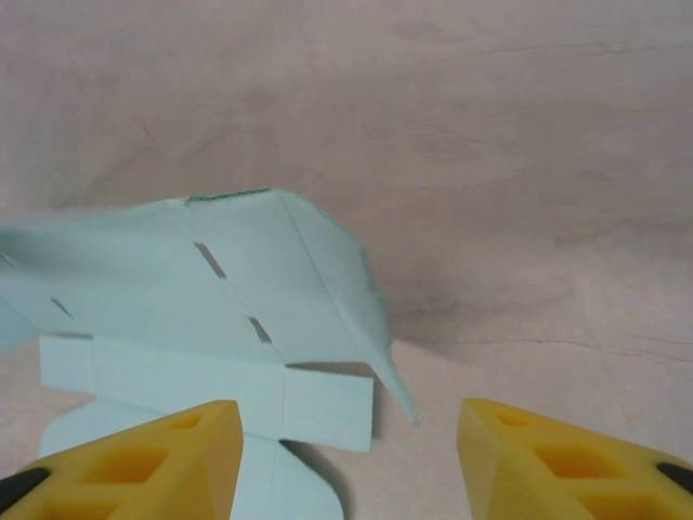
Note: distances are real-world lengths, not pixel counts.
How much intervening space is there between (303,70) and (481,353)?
187mm

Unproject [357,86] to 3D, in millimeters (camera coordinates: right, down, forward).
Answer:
(9, -98, 237)

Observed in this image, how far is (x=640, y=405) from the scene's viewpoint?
0.554ft

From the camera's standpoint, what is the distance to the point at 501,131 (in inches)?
8.07

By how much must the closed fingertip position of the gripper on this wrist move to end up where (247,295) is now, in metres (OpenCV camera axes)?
(-0.041, -0.021, 0.088)

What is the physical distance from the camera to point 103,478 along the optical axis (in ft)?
0.22

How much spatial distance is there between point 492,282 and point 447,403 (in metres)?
0.06

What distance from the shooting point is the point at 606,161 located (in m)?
0.19

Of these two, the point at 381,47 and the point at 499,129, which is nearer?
the point at 499,129

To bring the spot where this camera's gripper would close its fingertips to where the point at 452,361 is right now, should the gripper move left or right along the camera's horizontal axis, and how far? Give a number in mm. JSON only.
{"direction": "right", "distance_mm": 50}

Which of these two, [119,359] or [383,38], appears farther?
[119,359]

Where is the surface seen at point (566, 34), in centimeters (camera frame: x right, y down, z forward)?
(10.7, -10.8, 20.1)

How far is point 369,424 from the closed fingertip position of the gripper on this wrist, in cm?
12.2

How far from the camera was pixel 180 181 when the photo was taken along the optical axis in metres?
0.28

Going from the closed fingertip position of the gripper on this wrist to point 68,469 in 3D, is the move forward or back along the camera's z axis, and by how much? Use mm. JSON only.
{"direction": "back", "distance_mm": 29}

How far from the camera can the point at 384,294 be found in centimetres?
21.4

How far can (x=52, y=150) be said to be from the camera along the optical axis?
32.8 cm

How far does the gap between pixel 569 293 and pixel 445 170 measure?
0.08 m

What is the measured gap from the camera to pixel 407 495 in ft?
0.64

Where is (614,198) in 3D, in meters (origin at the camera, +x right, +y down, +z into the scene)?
(0.118, -0.027, 0.183)

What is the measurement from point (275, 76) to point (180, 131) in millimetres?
75

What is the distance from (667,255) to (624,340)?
39 millimetres

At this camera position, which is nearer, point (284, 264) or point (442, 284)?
point (284, 264)

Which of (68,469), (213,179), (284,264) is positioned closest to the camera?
(68,469)

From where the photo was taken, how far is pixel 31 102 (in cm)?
34.6

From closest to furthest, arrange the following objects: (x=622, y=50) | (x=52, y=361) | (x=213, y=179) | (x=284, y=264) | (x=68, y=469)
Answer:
1. (x=68, y=469)
2. (x=284, y=264)
3. (x=622, y=50)
4. (x=213, y=179)
5. (x=52, y=361)

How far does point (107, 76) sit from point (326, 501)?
12.84 inches
